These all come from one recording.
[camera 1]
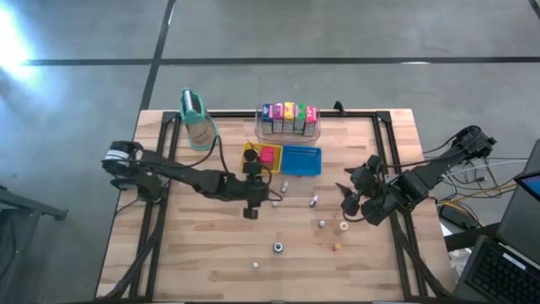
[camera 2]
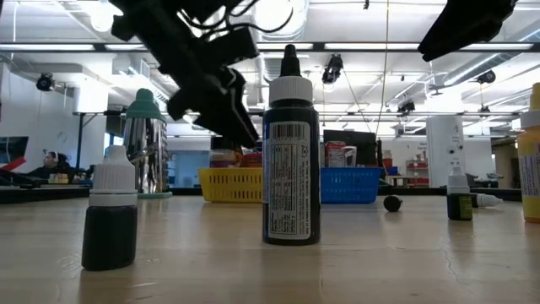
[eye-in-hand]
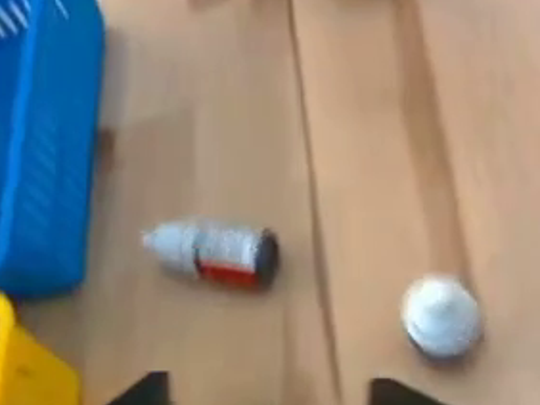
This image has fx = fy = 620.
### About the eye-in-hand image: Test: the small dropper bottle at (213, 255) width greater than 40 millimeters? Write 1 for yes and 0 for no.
0

